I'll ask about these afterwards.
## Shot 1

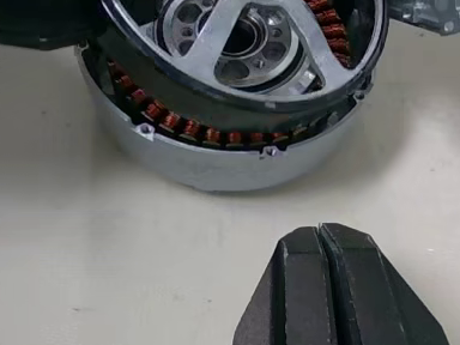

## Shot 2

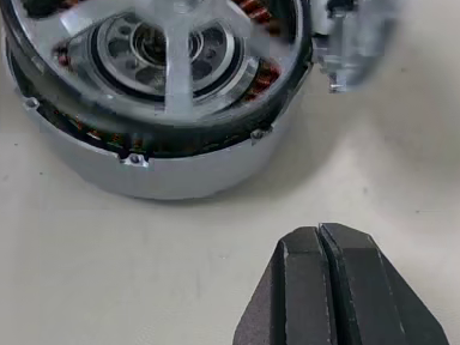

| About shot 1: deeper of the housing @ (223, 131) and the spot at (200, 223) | the spot at (200, 223) |
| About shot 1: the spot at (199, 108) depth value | 11.6 centimetres |
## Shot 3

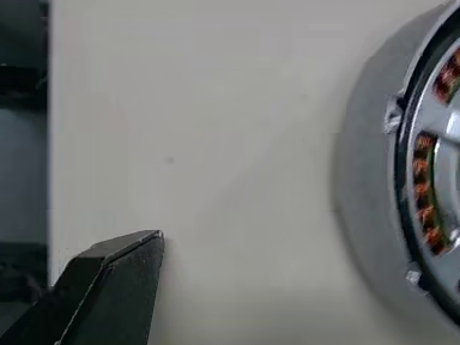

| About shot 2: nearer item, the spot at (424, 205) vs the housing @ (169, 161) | the housing @ (169, 161) |
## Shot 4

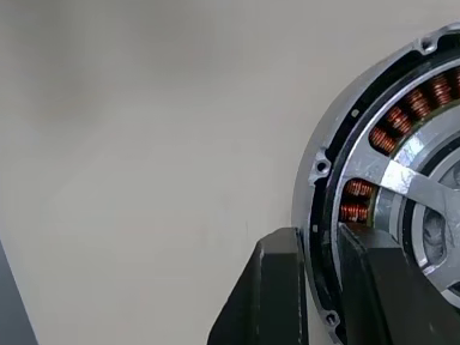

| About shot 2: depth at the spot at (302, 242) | 8.2 centimetres |
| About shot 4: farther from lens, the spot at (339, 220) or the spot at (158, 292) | the spot at (158, 292) |
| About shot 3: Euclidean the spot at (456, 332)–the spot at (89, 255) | 7.8 centimetres |
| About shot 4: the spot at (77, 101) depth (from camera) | 13.5 centimetres |
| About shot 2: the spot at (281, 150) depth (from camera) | 16.8 centimetres |
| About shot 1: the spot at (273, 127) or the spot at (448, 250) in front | the spot at (273, 127) |
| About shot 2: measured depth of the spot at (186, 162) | 13.3 centimetres |
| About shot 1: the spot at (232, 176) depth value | 14.0 centimetres |
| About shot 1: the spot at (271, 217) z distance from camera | 15.2 centimetres |
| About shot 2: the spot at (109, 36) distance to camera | 13.8 centimetres |
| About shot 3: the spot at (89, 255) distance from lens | 8.1 centimetres |
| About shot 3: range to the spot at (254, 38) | 11.8 centimetres |
